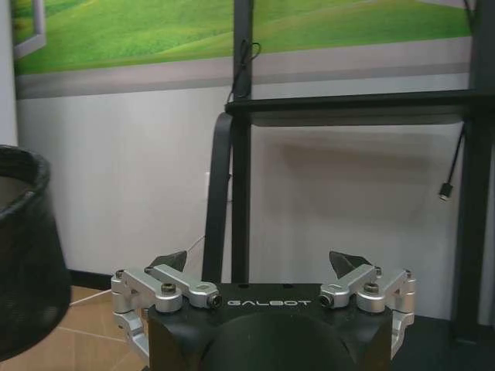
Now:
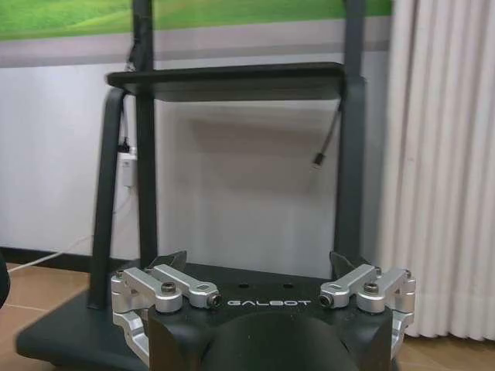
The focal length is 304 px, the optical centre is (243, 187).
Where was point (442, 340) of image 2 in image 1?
out of view
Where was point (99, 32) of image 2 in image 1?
[187, 58]
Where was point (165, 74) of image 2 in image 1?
[296, 102]
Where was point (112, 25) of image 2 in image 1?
[201, 51]
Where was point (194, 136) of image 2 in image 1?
[285, 161]
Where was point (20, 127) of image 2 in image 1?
[102, 152]
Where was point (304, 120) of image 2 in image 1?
[409, 144]
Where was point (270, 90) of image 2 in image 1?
[395, 116]
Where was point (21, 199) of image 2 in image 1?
[99, 224]
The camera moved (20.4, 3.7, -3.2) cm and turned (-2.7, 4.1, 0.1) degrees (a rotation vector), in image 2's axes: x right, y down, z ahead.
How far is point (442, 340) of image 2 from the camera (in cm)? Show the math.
Match in image 1: out of view, so can't triangulate
Estimated depth: about 71.7 cm
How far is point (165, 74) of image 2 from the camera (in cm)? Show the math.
Match in image 1: (296, 102)
Lens distortion: small
With the camera's turn undone = (296, 102) rotated by (2.7, -4.1, -0.1) degrees = (274, 87)
Disparity in x = 274 - 165 = 109 px
Pixels from centre = 274 - 243 = 31 px
Depth = (focal length * move right - pixels from centre * move ahead) / disparity = (304 * 20.4 - 31 * (-3.2)) / 109 = (6201.6 - (-99.2)) / 109 = 6300.8 / 109 = 57.8 cm
